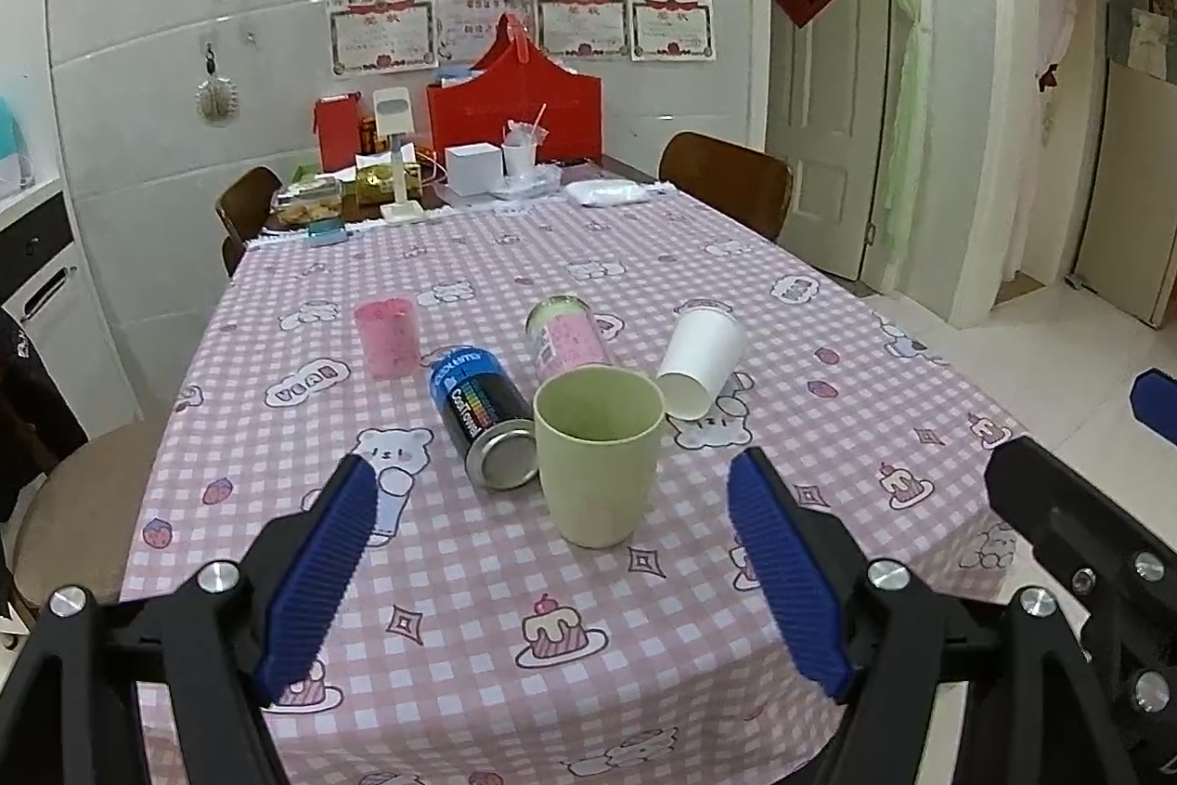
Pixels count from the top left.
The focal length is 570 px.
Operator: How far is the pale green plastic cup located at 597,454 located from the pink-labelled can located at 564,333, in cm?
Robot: 19.2 centimeters.
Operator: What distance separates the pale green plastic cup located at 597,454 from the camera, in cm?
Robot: 31.2 centimeters.
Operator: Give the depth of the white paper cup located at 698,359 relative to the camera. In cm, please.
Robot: 47.4 centimeters.
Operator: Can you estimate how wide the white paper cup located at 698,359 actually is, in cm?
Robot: 6.1 centimeters.
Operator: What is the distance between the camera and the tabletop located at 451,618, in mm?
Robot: 313 millimeters.
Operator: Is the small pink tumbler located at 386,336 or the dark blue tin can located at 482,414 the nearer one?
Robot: The dark blue tin can.
